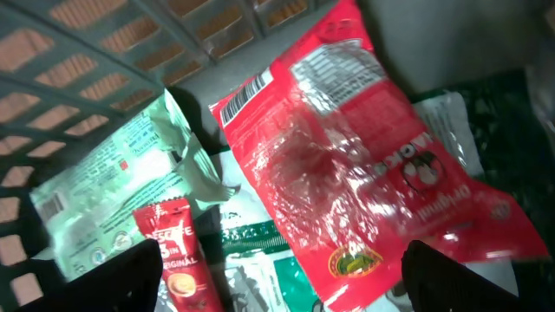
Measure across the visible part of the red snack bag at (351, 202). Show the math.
Actual size: about 9.1 cm
Opposite edges: (293, 250), (433, 136)
Size in pixels = sqrt((433 - 293)^2 + (250 - 136)^2) = 181 px
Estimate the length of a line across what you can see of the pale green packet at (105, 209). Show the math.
Actual size: about 11.6 cm
Opposite edges: (52, 248), (199, 143)
Size in pixels = sqrt((199 - 52)^2 + (248 - 143)^2) = 181 px
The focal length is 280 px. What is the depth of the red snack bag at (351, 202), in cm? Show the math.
Distance = focal length * actual size / size in pixels = 280 * 9.1 / 181 = 14.1 cm
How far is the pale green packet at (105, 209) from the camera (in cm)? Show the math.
Distance = focal length * actual size / size in pixels = 280 * 11.6 / 181 = 17.9 cm
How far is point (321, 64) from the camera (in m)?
0.14
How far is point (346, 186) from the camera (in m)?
0.14
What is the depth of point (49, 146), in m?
0.18
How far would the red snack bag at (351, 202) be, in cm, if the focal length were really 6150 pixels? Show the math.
Distance = focal length * actual size / size in pixels = 6150 * 9.1 / 181 = 309.2 cm
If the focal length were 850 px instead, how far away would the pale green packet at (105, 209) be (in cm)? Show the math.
Distance = focal length * actual size / size in pixels = 850 * 11.6 / 181 = 54.5 cm
